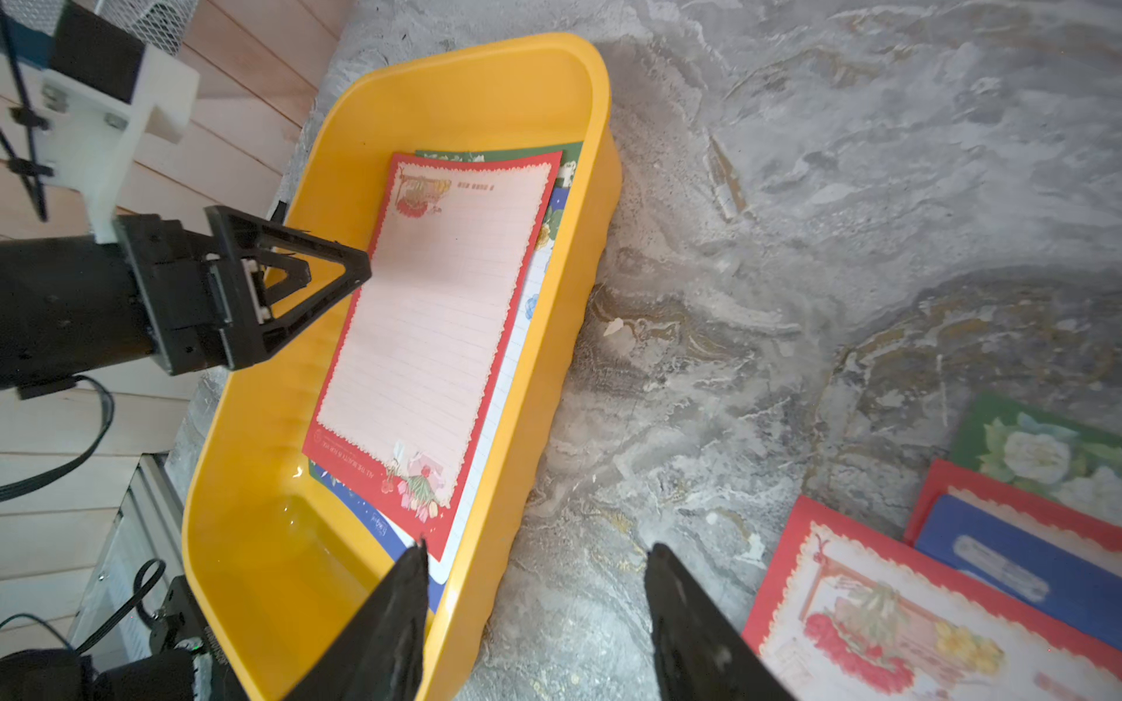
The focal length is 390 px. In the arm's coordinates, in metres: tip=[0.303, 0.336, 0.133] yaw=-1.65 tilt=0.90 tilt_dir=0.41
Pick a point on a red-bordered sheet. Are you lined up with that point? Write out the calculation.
Red-bordered sheet: pixel (395, 427)
Going straight down, the gripper lands at: (661, 522)
Error right in the picture: about -0.183 m
Error up in the picture: about 0.050 m
Picture right, in the arm's axes = (cos(yaw), sin(yaw)) = (cos(-1.65), sin(-1.65)) = (-0.079, -0.997)
Picture up, in the arm's axes = (-sin(yaw), cos(yaw)) = (0.997, -0.079)
Move = error right * picture right + error up * picture up = -0.183 * (-0.079, -0.997) + 0.050 * (0.997, -0.079) = (0.064, 0.179) m
Target = tip + move = (0.303, 0.336) + (0.064, 0.179) = (0.367, 0.515) m
Distance to move = sqrt(0.064^2 + 0.179^2) = 0.190 m
Lined up (within 0.02 m)? 0.190 >= 0.02, so no
